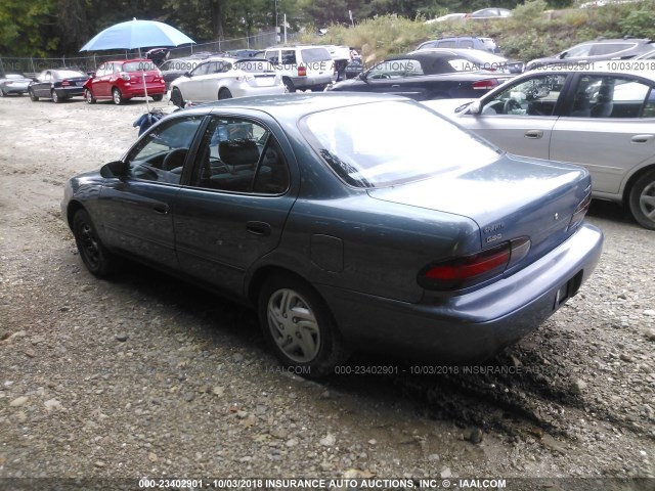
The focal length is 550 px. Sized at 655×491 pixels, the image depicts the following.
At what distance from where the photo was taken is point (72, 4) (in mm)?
46062

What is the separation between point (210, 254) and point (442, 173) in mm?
1574

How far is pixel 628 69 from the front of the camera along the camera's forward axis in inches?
236

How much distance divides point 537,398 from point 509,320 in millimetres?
710

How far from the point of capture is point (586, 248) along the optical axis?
330cm

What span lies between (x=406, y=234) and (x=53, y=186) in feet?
26.3

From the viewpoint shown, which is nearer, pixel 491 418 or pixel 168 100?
pixel 491 418

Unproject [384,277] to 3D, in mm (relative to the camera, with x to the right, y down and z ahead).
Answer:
(273, 155, 2668)

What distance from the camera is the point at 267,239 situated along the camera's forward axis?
318 centimetres

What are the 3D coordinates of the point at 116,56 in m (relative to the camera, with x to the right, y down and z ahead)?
(-16.37, -14.62, 42.94)

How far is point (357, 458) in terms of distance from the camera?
2688 mm

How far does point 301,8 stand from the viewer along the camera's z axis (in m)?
55.2

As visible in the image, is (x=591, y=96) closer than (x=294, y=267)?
No

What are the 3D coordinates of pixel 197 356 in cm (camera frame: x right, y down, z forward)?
(-87, 74, 368)

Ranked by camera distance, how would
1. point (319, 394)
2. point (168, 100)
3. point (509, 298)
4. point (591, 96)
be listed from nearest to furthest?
point (509, 298) → point (319, 394) → point (591, 96) → point (168, 100)

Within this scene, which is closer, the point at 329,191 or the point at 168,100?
the point at 329,191

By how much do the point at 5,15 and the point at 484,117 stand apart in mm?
48868

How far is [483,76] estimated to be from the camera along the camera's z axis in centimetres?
1065

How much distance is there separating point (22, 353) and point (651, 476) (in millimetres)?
3845

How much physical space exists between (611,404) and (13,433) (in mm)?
3245

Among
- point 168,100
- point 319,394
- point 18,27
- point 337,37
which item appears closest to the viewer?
point 319,394

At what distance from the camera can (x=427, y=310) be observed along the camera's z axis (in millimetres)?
2566

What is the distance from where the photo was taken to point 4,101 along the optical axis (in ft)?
91.6
